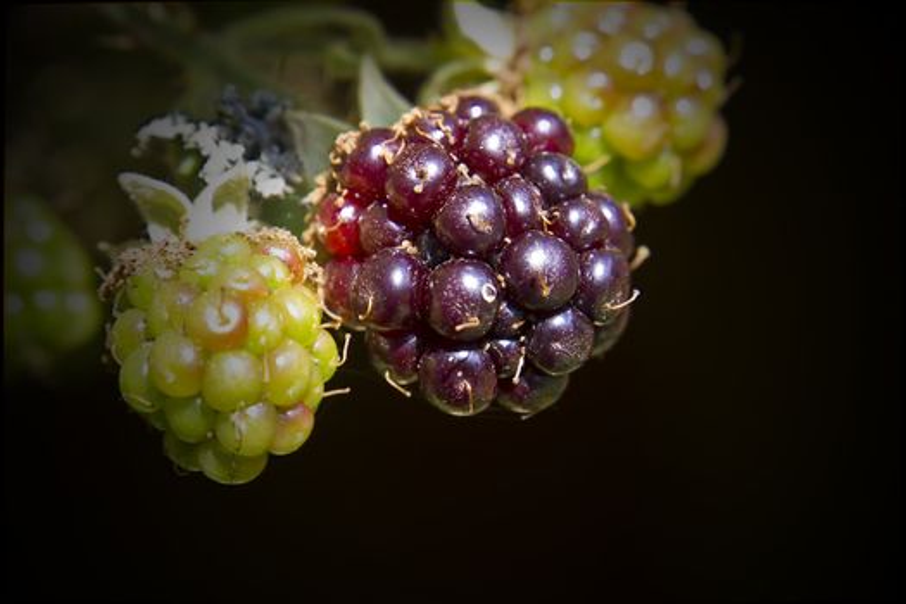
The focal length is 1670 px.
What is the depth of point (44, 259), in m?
0.139
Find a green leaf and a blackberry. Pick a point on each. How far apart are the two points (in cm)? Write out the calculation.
Green leaf: at (221, 206), depth ~ 11.2 cm
Blackberry: at (475, 254), depth ~ 10.5 cm
Difference across the image ~ 1.7 cm
Depth difference = 11.2 - 10.5 = 0.7 cm
Straight-line distance = sqrt(difference across the image**2 + depth difference**2) = sqrt(1.7**2 + 0.7**2) = 1.8 cm
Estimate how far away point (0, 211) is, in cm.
14.3
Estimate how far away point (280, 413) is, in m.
0.104
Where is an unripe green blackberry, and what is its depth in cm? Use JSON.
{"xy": [220, 328], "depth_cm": 10.1}
